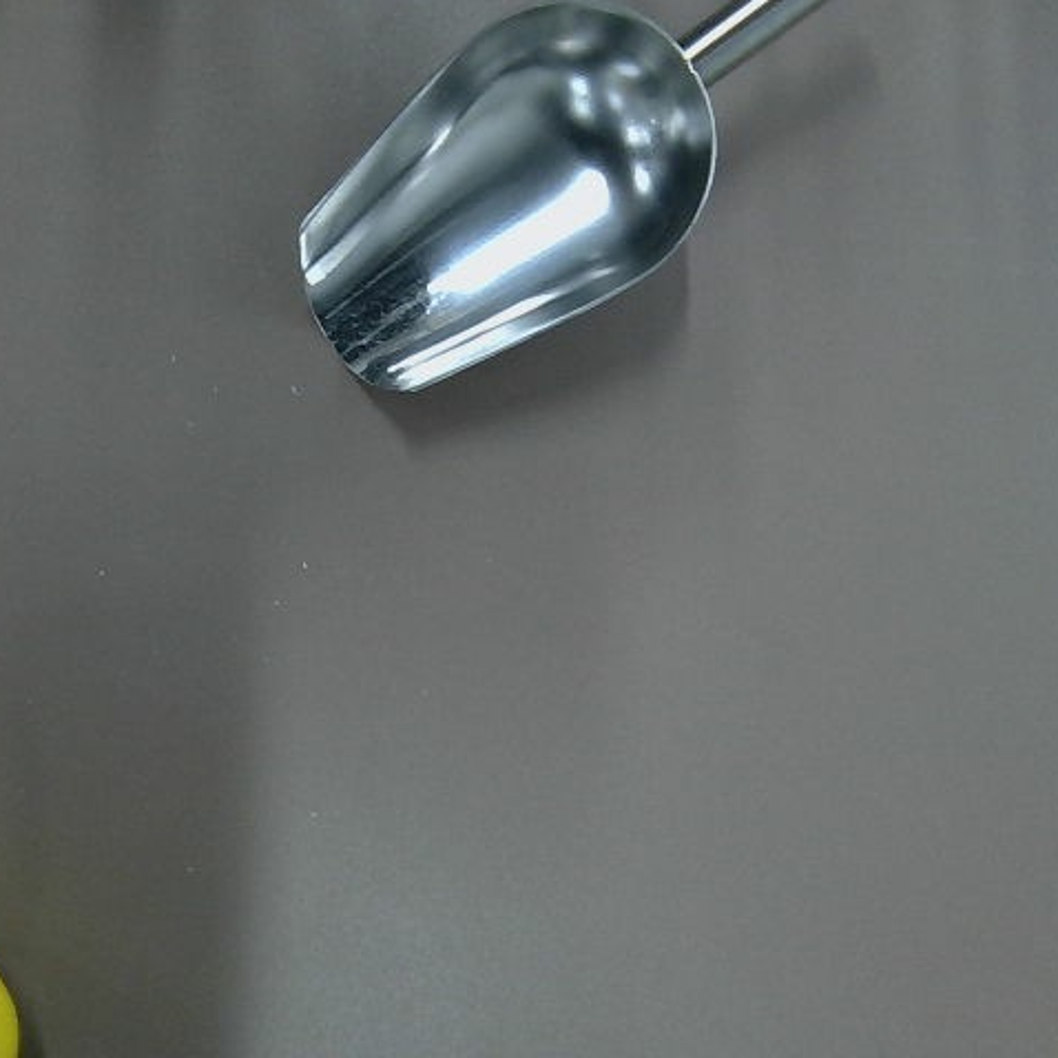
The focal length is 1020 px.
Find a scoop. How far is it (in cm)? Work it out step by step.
Position in the image: (523, 206)
Edges: (463, 50), (661, 262)
Span in pixels = sqrt((661 - 463)**2 + (262 - 50)**2) = 290 px
Actual span ~ 9.6 cm
Distance = focal length * actual span / span in pixels = 1020 * 9.6 / 290 = 33.8 cm
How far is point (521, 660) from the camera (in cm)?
36.3
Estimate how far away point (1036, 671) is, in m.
0.37
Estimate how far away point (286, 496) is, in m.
0.36
